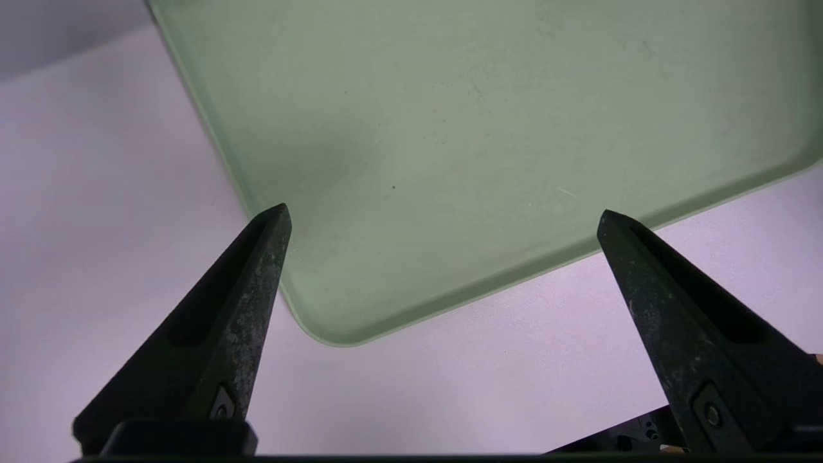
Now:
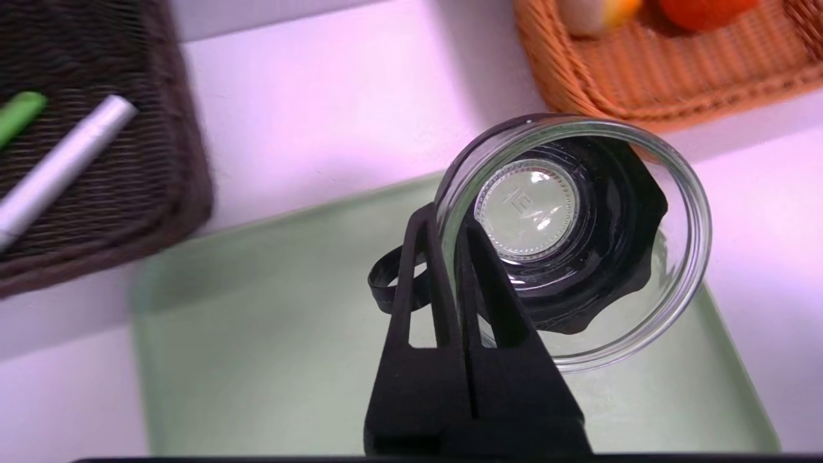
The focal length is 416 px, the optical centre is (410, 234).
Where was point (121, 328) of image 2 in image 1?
[134, 29]
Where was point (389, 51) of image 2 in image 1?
out of view
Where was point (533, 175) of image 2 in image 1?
out of view
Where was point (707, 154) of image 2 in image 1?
out of view
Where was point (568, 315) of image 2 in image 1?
out of view
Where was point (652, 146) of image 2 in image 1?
out of view
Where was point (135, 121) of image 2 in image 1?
out of view
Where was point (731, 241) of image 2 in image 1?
out of view
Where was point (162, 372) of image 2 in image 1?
[197, 75]
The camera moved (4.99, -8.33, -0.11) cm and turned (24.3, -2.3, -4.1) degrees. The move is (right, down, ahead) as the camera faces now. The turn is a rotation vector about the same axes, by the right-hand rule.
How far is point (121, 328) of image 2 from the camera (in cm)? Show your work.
Same point in image 1: (134, 29)
Lens distortion: small
Corrected for the turn = (134, 29) rotated by (-24.3, 2.3, 4.1) degrees = (193, 207)
Parallax in y = 207 − 328 = -121 px
Pixels from centre = 207 − 234 = -27 px
Depth = (focal length × move down − pixels from centre × move ahead) ÷ parallax = (416 × (-8.33) − (-27) × (-0.11)) ÷ (-121) = (-3465.28 − 2.97) ÷ (-121) = -3468.25 ÷ (-121) = 28.7 cm
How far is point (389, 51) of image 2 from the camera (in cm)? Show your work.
Same point in image 1: out of view, so can't triangulate
Depth ≈ 34.1 cm
